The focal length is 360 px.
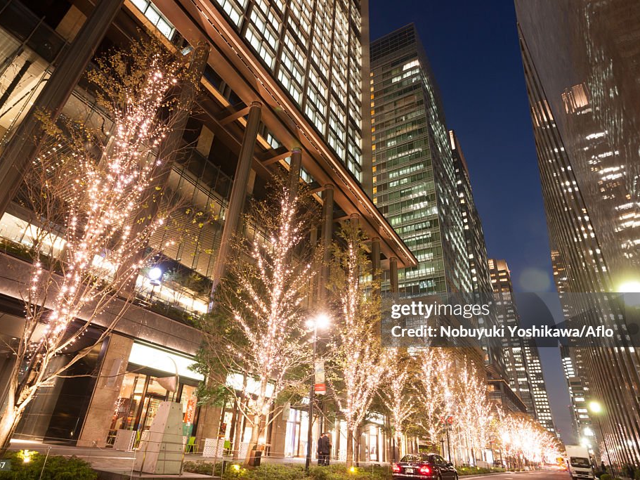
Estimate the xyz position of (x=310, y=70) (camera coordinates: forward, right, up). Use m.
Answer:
(43.33, -1.15, 20.42)

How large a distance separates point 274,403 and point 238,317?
290 inches

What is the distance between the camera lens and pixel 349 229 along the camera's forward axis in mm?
29671

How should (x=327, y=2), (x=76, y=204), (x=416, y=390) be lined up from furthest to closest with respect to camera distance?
(x=327, y=2)
(x=416, y=390)
(x=76, y=204)

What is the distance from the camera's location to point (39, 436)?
16.4m

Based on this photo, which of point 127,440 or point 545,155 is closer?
point 127,440

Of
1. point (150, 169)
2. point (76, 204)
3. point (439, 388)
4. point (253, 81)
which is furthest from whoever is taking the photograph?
point (439, 388)

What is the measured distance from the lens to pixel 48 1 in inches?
823

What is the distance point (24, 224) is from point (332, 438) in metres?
30.9

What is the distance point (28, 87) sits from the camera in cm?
1982

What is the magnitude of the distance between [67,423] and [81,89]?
18.6m

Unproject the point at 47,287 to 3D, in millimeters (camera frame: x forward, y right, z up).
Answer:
(8838, -6856, -1185)

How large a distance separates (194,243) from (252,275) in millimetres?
8029

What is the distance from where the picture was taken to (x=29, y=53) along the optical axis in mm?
19976

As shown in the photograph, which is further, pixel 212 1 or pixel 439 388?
pixel 439 388

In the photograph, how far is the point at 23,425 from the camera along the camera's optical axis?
1737 centimetres

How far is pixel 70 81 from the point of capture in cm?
1786

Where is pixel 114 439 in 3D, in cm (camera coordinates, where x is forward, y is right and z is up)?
(1818, -1057, -1026)

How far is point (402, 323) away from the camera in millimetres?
42938

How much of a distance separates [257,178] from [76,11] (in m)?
18.3

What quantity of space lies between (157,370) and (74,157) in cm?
1239

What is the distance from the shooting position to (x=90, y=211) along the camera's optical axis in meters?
10.9

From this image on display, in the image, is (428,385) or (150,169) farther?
(428,385)
